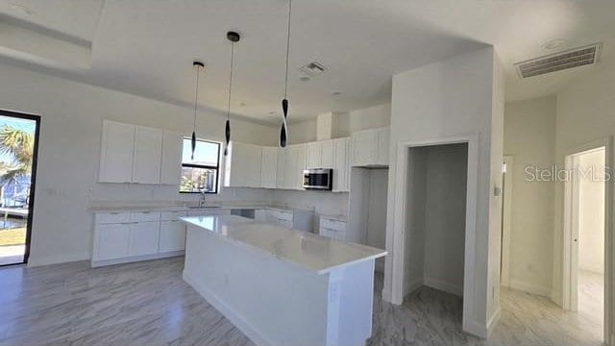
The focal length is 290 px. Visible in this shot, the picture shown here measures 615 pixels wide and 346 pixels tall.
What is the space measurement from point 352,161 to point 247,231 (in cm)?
247

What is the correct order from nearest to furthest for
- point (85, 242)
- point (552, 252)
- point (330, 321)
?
point (330, 321), point (552, 252), point (85, 242)

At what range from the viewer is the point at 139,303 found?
130 inches

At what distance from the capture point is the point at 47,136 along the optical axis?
4.53 m

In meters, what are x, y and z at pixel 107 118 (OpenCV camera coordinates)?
(-3.53, -0.96, 5.06)

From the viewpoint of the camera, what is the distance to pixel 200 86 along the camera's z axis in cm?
462

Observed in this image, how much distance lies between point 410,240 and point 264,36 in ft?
10.4

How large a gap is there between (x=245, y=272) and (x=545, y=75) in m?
4.21

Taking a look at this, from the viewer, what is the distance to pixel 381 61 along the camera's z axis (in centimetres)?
343

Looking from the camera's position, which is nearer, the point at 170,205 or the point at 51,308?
the point at 51,308

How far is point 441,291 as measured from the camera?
4176 mm

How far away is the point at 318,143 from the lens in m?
5.68

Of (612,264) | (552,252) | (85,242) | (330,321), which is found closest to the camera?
(330,321)

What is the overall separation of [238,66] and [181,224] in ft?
10.3

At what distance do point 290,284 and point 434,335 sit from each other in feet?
5.40

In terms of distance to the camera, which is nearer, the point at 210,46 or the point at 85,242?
the point at 210,46

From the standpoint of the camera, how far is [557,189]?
401cm

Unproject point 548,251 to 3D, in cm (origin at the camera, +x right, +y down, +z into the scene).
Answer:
(347, 113, 413)

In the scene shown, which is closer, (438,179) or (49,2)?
(49,2)

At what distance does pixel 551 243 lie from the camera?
4.11 metres

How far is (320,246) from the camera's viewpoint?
2490 millimetres

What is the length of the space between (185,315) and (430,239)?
3.52 m

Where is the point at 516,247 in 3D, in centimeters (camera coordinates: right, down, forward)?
(321, 114, 440)
